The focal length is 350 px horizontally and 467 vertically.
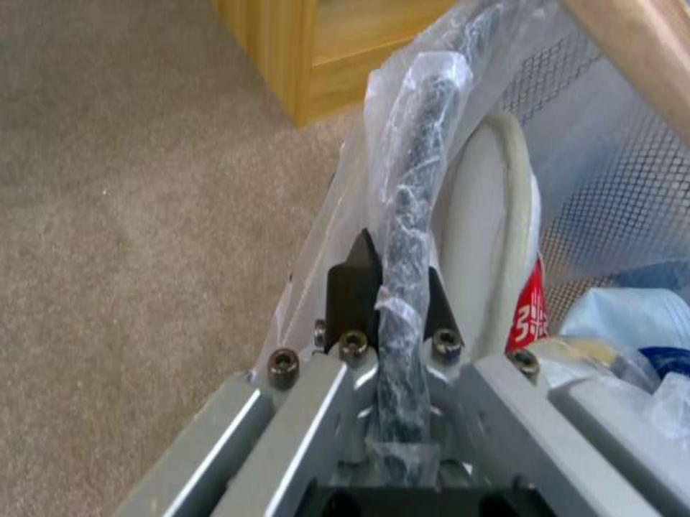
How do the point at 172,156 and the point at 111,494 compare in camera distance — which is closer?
the point at 111,494

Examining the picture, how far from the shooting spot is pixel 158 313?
1.337 ft

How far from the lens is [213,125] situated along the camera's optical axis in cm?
56.9

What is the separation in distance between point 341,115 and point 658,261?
52.2 centimetres

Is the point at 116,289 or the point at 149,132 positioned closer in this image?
the point at 116,289

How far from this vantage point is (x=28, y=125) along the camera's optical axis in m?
0.505

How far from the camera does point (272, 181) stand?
0.533 meters

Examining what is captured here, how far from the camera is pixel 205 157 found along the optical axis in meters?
0.533

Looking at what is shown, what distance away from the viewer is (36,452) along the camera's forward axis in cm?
32.4

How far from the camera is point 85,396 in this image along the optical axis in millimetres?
354

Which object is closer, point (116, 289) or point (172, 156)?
point (116, 289)

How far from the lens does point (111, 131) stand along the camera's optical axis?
526 millimetres

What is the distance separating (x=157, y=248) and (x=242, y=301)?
12.6 centimetres

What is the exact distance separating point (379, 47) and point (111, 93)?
448mm

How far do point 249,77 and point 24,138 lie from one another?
0.343m

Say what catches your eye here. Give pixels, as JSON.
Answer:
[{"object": "white slipper", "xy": [489, 230]}]

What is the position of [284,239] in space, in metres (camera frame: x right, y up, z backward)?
(-0.083, 0.021, -0.486)

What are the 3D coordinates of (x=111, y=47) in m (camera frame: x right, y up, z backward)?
(-0.418, 0.284, -0.618)
